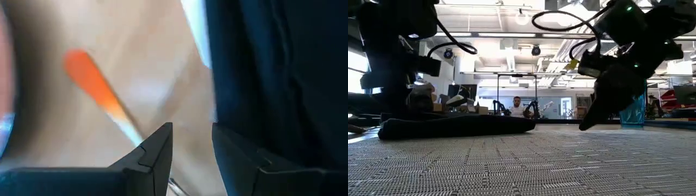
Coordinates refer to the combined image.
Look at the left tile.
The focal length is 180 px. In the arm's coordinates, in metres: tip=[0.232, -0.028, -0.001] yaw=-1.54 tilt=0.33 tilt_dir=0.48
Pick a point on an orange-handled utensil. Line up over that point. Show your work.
Orange-handled utensil: at (95, 84)
Where the gripper would land: (193, 125)
Gap right in the image ≈ -0.073 m
Gap up in the image ≈ 0.030 m
Image right, in the arm's axes = (cos(yaw), sin(yaw)) = (cos(-1.54), sin(-1.54)) = (0.031, -1.000)
Image up, in the arm's axes = (-sin(yaw), cos(yaw)) = (1.000, 0.031)
Move = gap right * image right + gap up * image up = -0.073 * (0.031, -1.000) + 0.030 * (1.000, 0.031) = (0.028, 0.074) m
New position = tip + move = (0.232, -0.028) + (0.028, 0.074) = (0.260, 0.046) m
Distance to move = sqrt(0.028^2 + 0.074^2) = 0.079 m
Lined up to begin with (within 0.02 m)? 0.079 >= 0.02, so no
